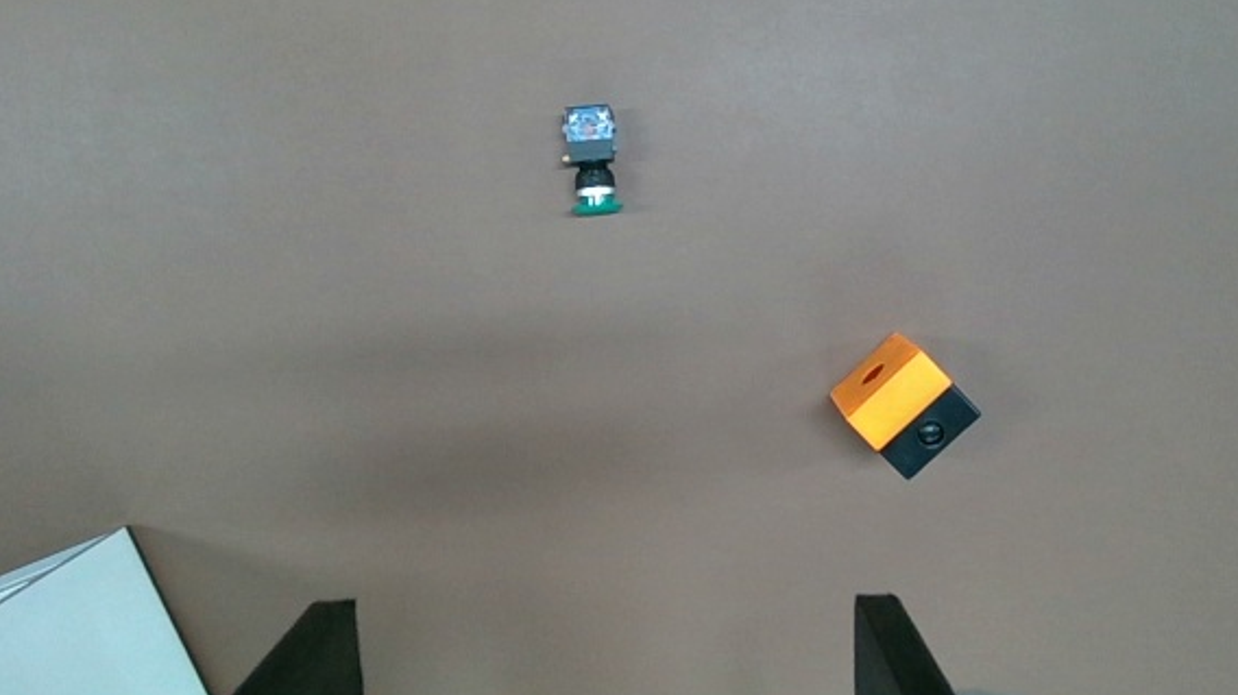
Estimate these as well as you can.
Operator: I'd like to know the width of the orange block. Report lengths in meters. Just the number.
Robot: 0.070
